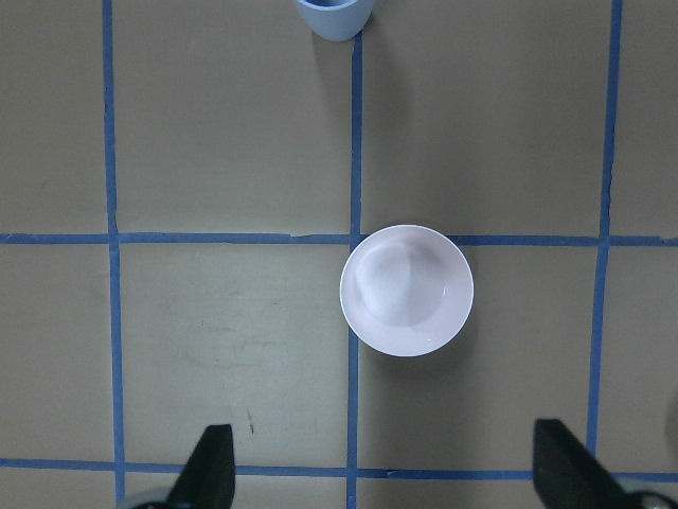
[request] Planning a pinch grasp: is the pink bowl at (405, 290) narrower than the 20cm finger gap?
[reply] yes
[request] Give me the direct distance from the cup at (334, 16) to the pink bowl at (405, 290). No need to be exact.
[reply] 25cm
